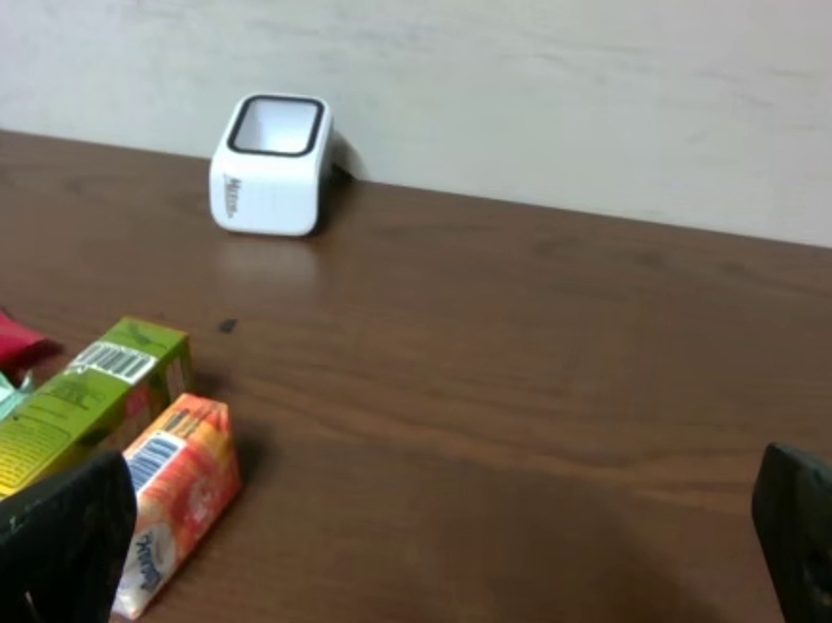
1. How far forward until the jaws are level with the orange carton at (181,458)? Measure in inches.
4.6 inches
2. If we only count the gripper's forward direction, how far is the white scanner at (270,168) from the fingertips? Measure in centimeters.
40.4 centimeters
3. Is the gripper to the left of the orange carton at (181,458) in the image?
no
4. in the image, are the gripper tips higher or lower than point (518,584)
higher
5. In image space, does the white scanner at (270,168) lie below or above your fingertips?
above
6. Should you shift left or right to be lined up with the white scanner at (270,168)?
left
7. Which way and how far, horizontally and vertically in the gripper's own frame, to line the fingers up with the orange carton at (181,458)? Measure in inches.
3.9 inches left, then 3.6 inches down
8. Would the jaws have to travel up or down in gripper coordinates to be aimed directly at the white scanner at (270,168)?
down
